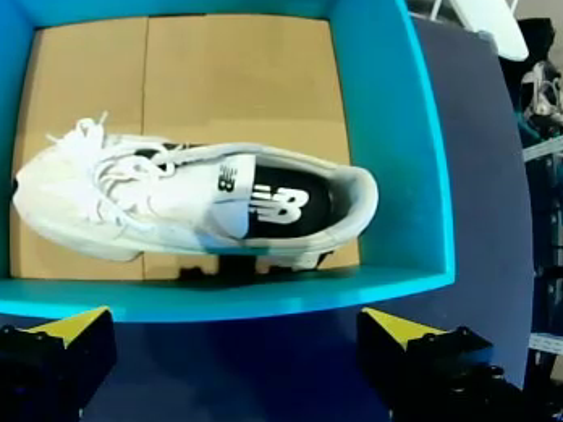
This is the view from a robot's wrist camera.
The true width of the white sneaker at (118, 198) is 7 cm.
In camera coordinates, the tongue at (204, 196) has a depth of 21 cm.
